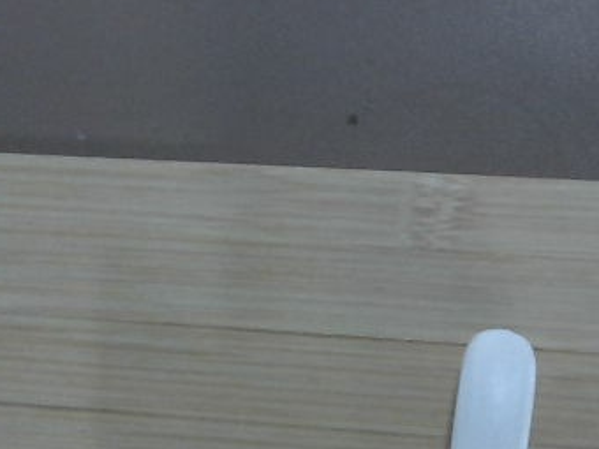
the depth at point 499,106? 0.214 m
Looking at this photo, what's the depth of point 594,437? 0.184 m
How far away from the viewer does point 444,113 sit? 0.217 m
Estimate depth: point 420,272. 0.198 m
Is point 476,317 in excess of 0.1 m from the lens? yes
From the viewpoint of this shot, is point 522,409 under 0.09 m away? no
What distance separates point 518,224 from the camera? 0.194 m
